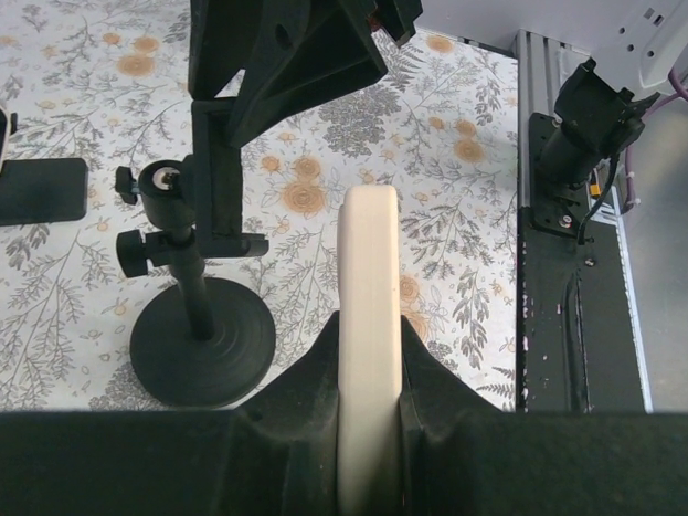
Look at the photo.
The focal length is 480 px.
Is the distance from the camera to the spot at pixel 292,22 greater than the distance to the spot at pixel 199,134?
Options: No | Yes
No
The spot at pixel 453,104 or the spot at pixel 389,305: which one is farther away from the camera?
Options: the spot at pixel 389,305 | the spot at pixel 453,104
the spot at pixel 453,104
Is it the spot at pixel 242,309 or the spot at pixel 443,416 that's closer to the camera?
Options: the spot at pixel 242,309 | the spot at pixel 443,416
the spot at pixel 443,416
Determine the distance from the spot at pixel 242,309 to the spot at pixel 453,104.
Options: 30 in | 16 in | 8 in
16 in
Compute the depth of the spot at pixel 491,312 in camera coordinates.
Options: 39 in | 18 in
18 in
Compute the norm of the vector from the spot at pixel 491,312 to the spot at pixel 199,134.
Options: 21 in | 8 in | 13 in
13 in
